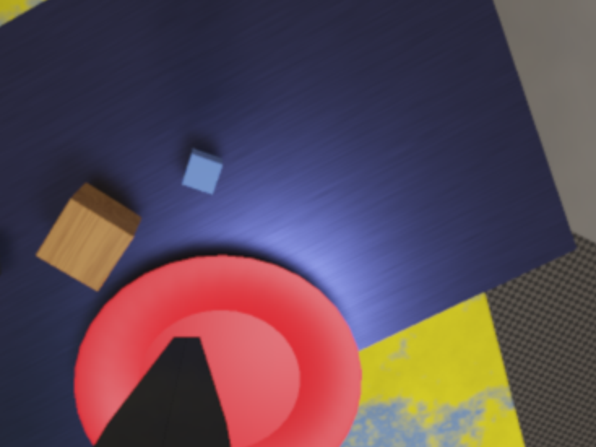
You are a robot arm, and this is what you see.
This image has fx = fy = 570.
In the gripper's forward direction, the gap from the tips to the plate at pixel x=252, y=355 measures 11.2 inches.
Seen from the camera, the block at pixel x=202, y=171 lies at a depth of 15.9 inches.
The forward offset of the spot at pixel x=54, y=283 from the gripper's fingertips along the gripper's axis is 11.2 inches.
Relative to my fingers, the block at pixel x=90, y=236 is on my left.
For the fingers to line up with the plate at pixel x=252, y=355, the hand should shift 1.2 inches to the right.
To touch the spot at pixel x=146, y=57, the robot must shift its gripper 1.8 inches to the left, 2.8 inches up and 11.2 inches forward.
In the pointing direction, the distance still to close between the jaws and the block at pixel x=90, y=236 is 9.3 inches.
